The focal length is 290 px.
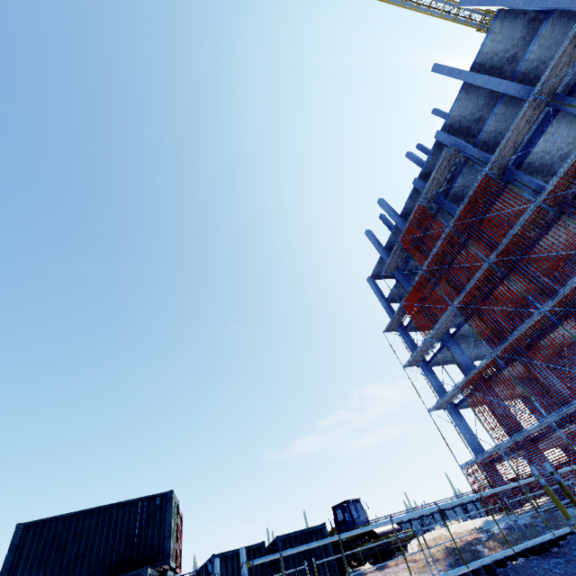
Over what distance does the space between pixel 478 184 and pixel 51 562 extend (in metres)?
28.4

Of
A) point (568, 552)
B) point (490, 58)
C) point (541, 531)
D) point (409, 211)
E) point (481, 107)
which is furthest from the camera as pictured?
point (409, 211)

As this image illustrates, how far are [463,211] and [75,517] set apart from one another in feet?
89.3

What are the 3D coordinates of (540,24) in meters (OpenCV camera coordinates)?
(17.46, -18.21, 19.92)

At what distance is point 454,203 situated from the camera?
24062 millimetres

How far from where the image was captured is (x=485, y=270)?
709 inches

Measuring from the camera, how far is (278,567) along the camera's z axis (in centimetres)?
1308

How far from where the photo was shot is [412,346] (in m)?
27.4

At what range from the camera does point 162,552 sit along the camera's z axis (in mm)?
12008

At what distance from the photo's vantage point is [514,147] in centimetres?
1722

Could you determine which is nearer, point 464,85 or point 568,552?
point 568,552

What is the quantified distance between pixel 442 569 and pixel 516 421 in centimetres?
1143

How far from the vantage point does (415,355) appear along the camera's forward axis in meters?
24.7

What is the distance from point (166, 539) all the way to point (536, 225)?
76.2ft

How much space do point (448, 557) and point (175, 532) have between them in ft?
39.0

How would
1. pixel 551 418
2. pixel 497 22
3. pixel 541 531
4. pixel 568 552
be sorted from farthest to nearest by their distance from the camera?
1. pixel 497 22
2. pixel 551 418
3. pixel 541 531
4. pixel 568 552

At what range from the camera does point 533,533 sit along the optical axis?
12117 millimetres

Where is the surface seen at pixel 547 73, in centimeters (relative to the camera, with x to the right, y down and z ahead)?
(1307, -1081, 1450)

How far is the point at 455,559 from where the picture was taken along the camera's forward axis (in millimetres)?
10570

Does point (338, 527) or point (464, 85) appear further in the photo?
point (464, 85)

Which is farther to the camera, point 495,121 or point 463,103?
point 463,103

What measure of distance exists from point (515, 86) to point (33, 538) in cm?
3394

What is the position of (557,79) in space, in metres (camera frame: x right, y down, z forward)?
(14.03, -10.85, 14.99)
